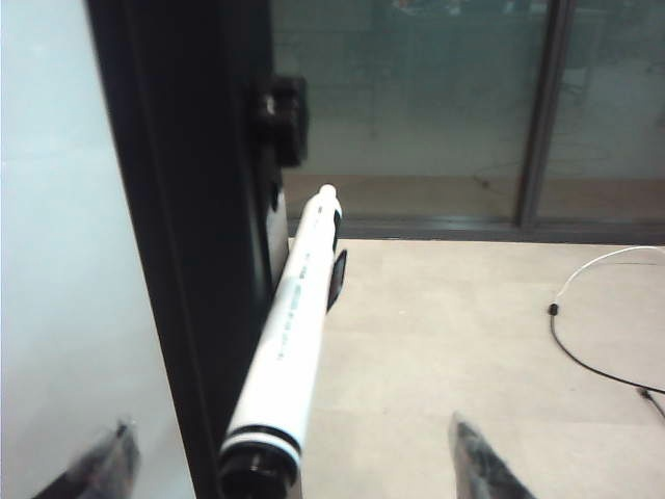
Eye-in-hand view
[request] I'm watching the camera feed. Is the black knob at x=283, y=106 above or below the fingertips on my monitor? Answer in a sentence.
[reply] In the image, the black knob at x=283, y=106 is above the fingertips.
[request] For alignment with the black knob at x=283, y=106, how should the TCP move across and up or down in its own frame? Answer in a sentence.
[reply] The alignment correction needed for the black knob at x=283, y=106 in gripper coordinates is 5 millimeters left and 52 millimeters up.
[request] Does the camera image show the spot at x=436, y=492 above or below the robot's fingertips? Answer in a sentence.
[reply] In the camera image, the spot at x=436, y=492 is below the robot's fingertips.
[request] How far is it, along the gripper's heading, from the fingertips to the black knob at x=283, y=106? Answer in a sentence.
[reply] For the fingertips to be even with the black knob at x=283, y=106, the arm must advance 48 millimeters.
